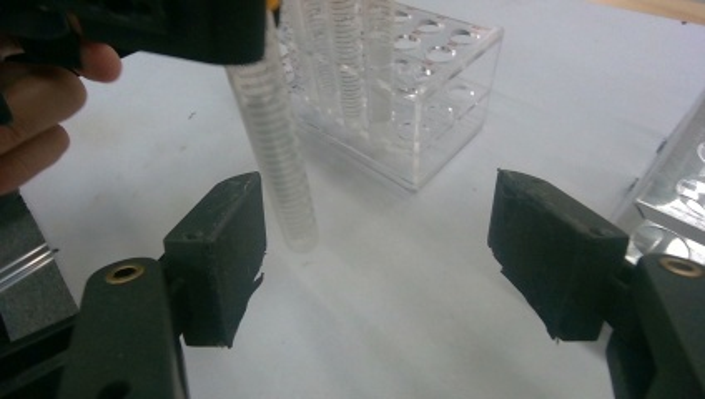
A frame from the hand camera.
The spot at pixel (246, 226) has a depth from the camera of eighty-seven millimetres.
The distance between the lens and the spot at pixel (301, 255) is two hundred eight millimetres.
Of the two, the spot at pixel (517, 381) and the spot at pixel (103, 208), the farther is the spot at pixel (103, 208).
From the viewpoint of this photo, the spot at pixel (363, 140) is two hundred forty-eight millimetres away.
